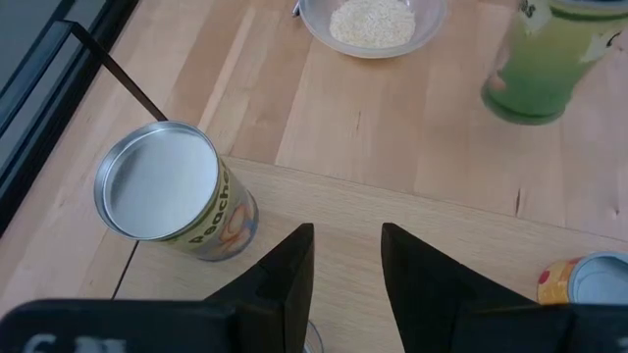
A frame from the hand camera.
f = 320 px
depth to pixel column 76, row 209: 0.315 meters
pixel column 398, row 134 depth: 0.331 meters
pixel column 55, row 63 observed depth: 0.364 meters
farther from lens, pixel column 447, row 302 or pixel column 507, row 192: Pixel column 507, row 192
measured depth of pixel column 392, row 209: 0.258 meters
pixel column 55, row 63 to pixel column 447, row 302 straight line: 0.474 meters
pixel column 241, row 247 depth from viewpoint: 0.245 meters
